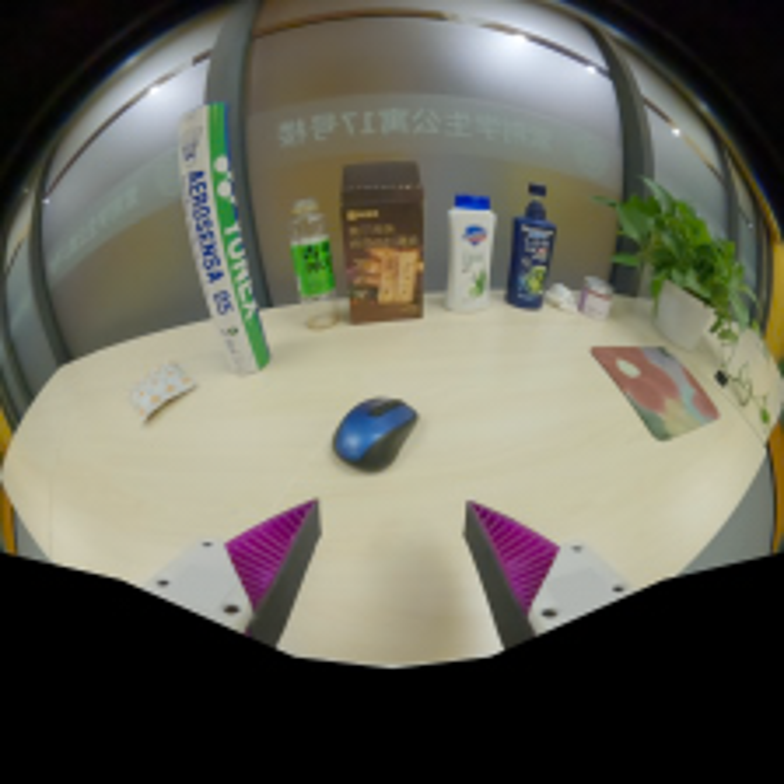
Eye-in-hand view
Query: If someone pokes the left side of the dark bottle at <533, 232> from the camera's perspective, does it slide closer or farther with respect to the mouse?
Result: farther
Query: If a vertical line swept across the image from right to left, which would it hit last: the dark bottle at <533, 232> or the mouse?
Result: the mouse
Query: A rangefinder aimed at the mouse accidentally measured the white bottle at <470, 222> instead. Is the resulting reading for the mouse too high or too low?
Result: too high
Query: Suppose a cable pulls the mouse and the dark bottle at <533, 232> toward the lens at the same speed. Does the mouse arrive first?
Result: yes
